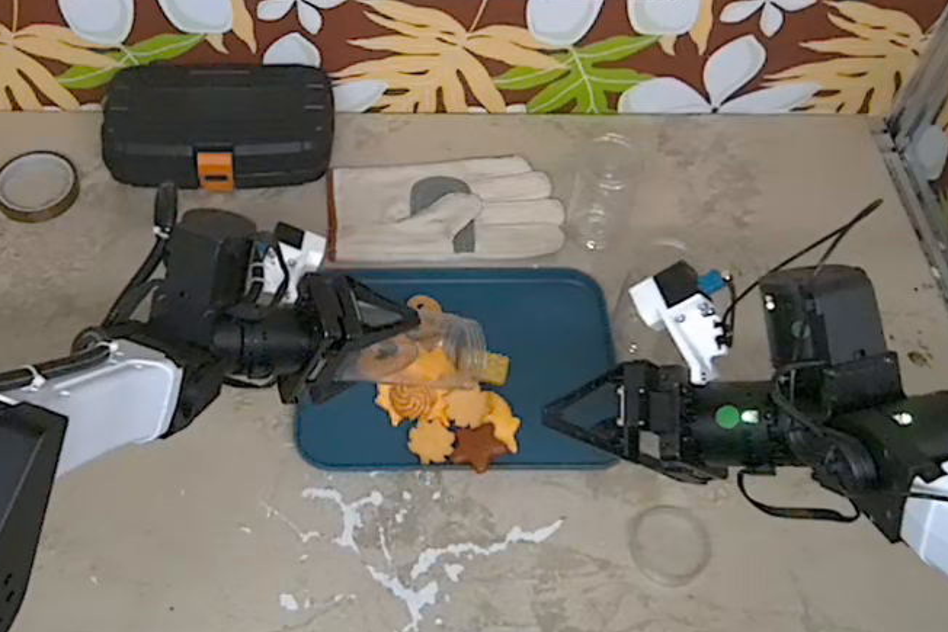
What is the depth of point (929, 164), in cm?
125.5
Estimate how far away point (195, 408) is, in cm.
74.3
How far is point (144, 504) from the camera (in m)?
0.938
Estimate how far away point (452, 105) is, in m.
1.260
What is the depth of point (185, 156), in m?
1.128
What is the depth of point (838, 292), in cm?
63.5
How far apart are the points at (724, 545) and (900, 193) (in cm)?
51.9
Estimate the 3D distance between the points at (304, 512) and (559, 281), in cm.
35.7
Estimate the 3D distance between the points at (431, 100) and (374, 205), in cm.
18.4
